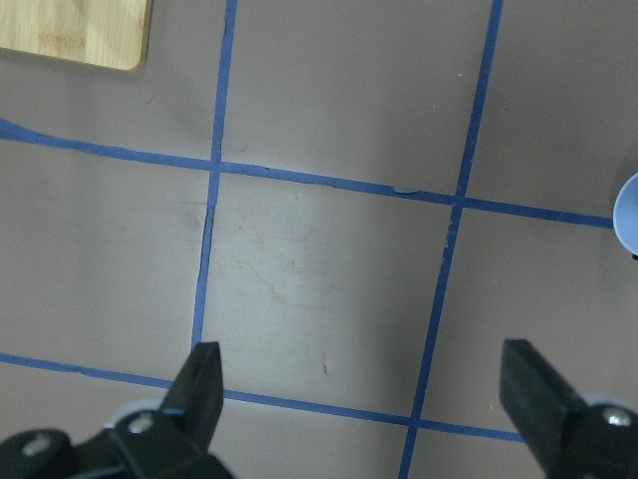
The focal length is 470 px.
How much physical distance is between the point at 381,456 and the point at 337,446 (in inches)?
1.92

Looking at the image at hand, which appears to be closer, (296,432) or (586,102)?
(586,102)

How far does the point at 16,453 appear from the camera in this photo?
0.090m

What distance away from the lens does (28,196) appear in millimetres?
465

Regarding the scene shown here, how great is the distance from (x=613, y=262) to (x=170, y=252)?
44.0 cm

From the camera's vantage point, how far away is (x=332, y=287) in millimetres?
472

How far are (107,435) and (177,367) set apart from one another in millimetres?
423

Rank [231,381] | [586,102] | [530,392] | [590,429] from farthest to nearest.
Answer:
[231,381], [586,102], [530,392], [590,429]

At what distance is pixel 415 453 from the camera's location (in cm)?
50.2

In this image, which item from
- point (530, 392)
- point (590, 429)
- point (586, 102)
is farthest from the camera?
point (586, 102)

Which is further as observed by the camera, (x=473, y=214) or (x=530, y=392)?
(x=473, y=214)

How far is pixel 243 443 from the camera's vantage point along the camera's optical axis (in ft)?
1.661

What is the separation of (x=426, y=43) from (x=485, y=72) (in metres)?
0.062

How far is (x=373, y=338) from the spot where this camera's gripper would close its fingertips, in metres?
0.329

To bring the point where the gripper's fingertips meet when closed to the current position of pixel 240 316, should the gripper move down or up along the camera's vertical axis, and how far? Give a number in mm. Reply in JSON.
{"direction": "down", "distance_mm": 43}

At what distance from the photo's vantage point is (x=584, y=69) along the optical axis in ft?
1.404

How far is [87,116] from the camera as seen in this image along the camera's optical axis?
17.69 inches

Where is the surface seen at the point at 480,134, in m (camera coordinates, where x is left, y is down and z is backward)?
(-0.145, -0.098, -0.441)

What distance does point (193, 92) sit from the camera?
0.442 meters

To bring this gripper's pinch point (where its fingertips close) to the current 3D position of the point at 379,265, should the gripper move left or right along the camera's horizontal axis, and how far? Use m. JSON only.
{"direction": "right", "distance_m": 0.041}

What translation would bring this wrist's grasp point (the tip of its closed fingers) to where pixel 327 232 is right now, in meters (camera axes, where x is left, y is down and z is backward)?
(0.011, -0.044, -0.303)

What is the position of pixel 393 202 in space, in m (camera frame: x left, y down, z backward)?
(-0.064, -0.035, -0.455)

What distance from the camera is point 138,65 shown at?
0.434m

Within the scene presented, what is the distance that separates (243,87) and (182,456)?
40.4 centimetres

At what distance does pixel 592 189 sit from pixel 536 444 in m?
0.397

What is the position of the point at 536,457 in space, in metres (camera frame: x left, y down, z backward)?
(-0.055, 0.057, -0.121)

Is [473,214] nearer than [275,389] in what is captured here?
Yes
